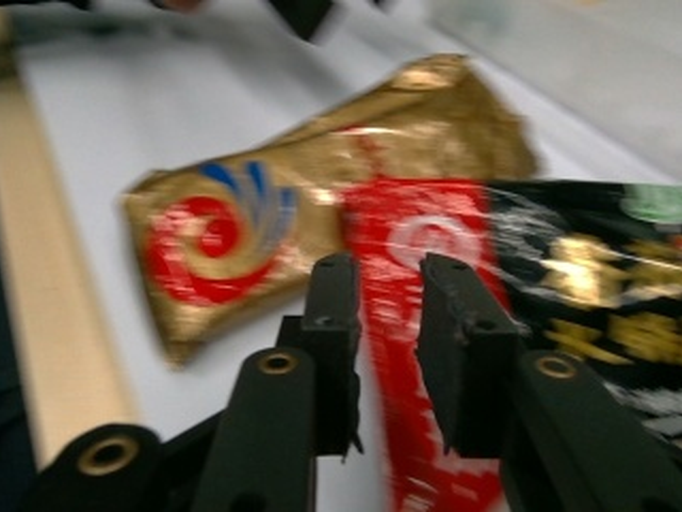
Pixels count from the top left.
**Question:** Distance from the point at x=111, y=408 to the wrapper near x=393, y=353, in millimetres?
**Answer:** 107 millimeters or so.

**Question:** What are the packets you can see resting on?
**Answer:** They are resting on a white surface.

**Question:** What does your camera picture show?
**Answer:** It shows two shiny packets, one gold and one red and black, lying on a white surface in front of a black two-fingered gripper.

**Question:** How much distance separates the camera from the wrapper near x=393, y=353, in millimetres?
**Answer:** 136 millimeters.

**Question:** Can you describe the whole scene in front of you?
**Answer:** Black gripper jaws reach in from the bottom of the view over a white surface. Two glossy packets lie there, a gold one with a red and blue swirl design and a red-and-black one with gold lettering. A pale wood-coloured strip runs along the left, and blurry dark shapes are visible at the top.

